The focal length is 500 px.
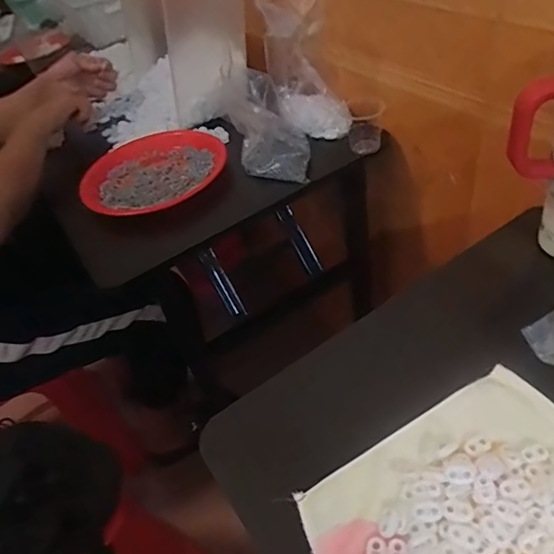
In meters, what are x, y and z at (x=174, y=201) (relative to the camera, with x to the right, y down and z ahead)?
(-0.158, -0.117, 0.775)

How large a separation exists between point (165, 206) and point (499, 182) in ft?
1.60

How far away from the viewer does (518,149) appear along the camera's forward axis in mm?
471

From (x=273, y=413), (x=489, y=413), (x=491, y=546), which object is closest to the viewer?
(x=491, y=546)

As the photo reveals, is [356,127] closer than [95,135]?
Yes

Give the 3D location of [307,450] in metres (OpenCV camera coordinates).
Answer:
(0.034, 0.194, 0.561)

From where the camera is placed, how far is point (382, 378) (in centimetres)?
58.2

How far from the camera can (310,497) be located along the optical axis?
407mm

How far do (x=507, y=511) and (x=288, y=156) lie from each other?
579 mm

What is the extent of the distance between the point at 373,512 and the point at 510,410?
0.495 feet

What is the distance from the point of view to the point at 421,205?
2.928 ft

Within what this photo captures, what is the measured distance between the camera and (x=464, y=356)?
1.992 ft

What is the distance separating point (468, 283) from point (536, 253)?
0.08 metres

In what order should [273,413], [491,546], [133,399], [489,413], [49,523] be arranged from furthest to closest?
[133,399] → [49,523] → [273,413] → [489,413] → [491,546]

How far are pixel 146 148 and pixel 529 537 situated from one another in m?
0.84

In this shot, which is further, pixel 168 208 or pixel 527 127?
pixel 168 208

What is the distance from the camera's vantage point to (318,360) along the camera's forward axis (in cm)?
52.8

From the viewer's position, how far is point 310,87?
2.880 feet

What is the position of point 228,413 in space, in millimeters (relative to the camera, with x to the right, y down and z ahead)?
(-48, 135, 497)

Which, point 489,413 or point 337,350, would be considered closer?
point 489,413

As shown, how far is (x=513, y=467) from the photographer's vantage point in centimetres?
38.8

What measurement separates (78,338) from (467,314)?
0.70m

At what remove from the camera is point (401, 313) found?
56.0 cm
